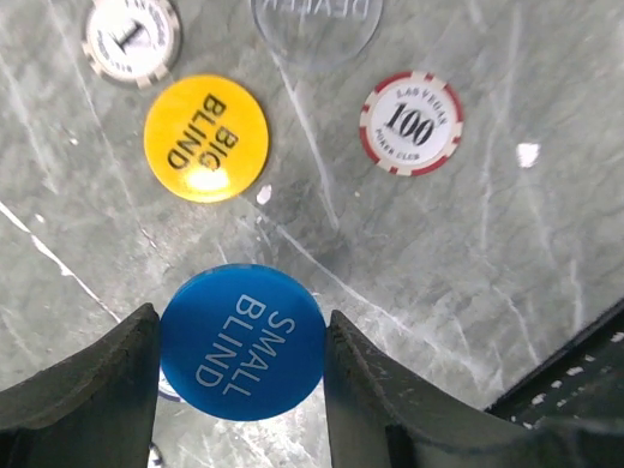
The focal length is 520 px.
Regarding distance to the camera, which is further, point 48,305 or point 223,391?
point 48,305

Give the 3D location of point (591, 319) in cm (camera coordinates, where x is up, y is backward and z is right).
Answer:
(-3.6, -22.6, 11.7)

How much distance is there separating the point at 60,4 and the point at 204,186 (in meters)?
0.093

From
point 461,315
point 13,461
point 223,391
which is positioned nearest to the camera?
point 13,461

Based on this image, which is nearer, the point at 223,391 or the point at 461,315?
the point at 223,391

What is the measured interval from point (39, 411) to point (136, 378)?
0.126ft

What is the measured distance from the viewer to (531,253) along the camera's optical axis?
22.1cm

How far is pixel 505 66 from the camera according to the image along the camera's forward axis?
0.693 feet

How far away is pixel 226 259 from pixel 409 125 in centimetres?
9.2

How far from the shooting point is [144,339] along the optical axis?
11.8cm

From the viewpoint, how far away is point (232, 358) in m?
0.146

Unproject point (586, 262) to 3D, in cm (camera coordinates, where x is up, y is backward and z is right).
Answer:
(-1.2, -22.2, 11.2)

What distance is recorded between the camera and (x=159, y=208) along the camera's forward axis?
21.4 centimetres

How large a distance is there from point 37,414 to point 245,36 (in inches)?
6.76

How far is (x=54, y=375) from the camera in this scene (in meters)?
0.090

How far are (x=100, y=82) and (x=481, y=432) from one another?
7.76 inches

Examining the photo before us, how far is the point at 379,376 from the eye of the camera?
0.095 metres

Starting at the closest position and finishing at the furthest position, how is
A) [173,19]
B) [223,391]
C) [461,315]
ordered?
[223,391] → [173,19] → [461,315]

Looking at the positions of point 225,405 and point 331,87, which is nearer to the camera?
point 225,405

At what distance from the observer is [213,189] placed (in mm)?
208

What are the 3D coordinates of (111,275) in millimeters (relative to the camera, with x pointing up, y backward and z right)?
(-18, -217, -87)

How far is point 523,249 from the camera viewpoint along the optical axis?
0.725 feet

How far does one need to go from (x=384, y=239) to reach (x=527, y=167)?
0.063 metres
